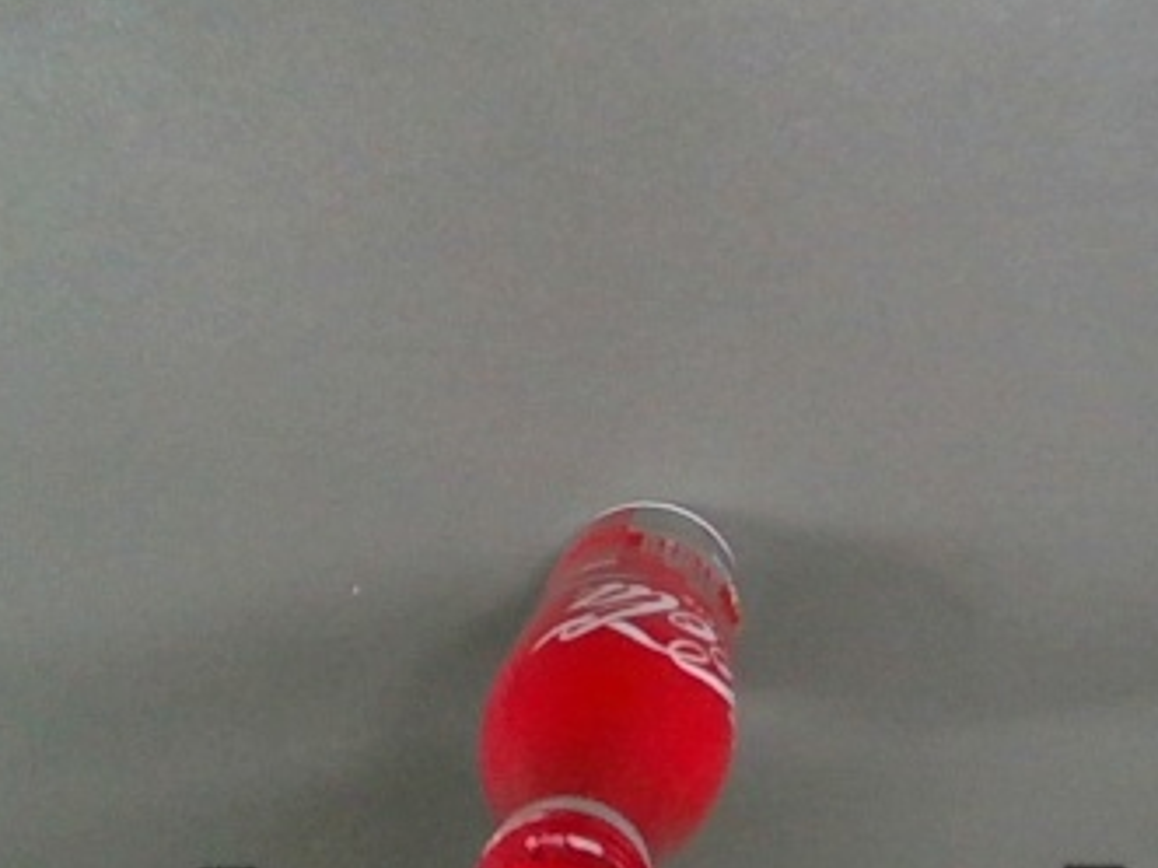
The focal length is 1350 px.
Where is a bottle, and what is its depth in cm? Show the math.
Position in the image: (603, 750)
Edge pixels: (480, 750), (724, 771)
Apparent size = √((724 - 480)² + (771 - 750)²) = 245 px
Actual size ≈ 4.7 cm
Depth = focal length · actual size / apparent size = 1350 · 4.7 / 245 = 25.9 cm
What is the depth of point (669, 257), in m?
0.363
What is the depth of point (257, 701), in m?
0.385
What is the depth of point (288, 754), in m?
0.387
